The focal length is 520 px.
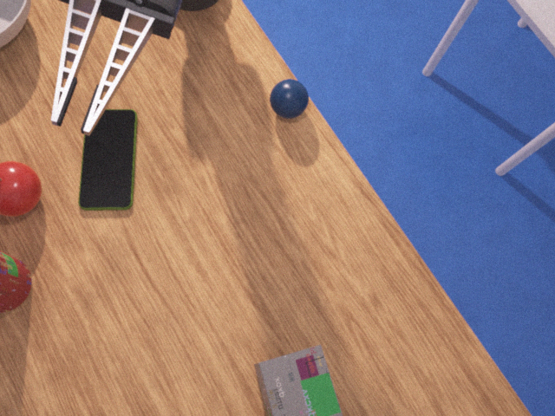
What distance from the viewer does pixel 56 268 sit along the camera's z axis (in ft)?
2.246

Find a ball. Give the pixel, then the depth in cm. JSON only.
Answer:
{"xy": [289, 99], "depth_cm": 72.6}

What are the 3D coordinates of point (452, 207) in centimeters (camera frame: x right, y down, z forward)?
(50.3, -0.1, 151.2)

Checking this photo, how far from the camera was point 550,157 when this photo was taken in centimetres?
158.2

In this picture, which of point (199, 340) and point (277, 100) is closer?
point (199, 340)

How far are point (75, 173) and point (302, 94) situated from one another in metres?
0.343

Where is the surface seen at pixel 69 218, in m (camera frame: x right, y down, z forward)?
(-0.290, 0.015, 0.706)

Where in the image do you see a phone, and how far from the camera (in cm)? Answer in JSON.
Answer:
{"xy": [109, 162], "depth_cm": 72.6}

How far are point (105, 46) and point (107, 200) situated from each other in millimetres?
257

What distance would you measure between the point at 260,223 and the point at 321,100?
94.7cm

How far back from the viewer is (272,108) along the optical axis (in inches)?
29.52

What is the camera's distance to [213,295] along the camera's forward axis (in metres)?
0.689

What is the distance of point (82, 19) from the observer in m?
0.371

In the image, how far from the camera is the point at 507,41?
5.572ft

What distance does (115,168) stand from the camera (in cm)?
72.4

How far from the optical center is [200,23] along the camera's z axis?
0.815 metres

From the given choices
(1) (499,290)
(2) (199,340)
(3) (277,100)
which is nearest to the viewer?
(2) (199,340)

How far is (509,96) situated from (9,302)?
1529mm
